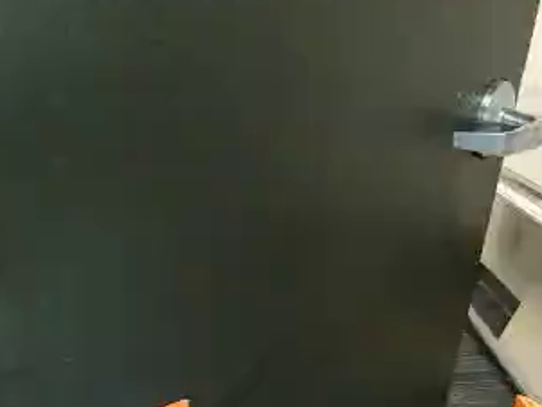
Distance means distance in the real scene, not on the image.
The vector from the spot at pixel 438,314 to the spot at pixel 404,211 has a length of 21 centimeters.
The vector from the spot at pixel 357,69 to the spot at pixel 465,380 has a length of 146 centimeters.
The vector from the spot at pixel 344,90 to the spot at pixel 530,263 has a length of 174 centimeters.
